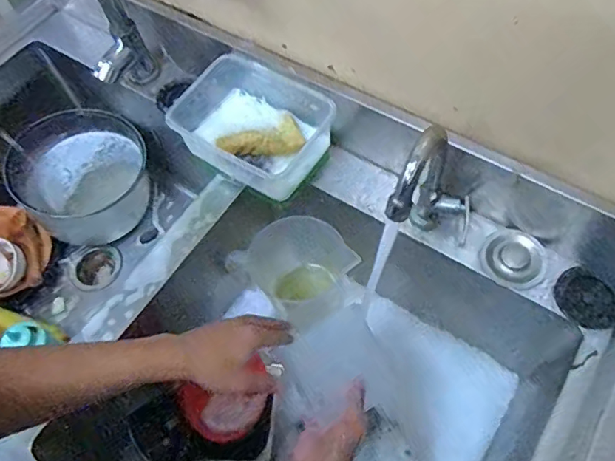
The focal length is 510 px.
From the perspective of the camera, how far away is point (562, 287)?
643 mm

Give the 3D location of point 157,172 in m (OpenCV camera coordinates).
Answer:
(-0.308, -0.119, 1.036)

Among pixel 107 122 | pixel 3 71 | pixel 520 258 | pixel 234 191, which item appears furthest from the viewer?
pixel 107 122

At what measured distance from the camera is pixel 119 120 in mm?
1075

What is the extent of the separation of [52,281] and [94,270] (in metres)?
0.080

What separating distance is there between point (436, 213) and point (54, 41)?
2.696ft

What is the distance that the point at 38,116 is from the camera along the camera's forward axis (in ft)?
3.425

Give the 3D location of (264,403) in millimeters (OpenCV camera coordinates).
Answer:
(-70, 280, 818)

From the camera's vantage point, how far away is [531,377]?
78.6 cm

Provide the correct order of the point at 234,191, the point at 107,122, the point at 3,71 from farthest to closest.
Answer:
the point at 107,122
the point at 3,71
the point at 234,191

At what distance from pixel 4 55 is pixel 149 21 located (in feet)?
1.135

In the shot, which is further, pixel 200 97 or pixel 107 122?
pixel 107 122

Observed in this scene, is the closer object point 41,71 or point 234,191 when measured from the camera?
point 234,191

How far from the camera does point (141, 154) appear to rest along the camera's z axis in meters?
1.024

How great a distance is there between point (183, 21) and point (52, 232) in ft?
1.662

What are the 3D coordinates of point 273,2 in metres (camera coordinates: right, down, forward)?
(-0.048, -0.319, 0.708)

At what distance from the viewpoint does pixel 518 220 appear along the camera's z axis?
2.263ft

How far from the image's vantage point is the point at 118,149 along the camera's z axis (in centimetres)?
105.5

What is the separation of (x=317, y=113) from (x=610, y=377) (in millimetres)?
494

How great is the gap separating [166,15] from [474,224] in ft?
1.918

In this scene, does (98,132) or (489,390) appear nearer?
(489,390)

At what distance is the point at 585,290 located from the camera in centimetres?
63.9

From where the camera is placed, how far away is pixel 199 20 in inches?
31.85
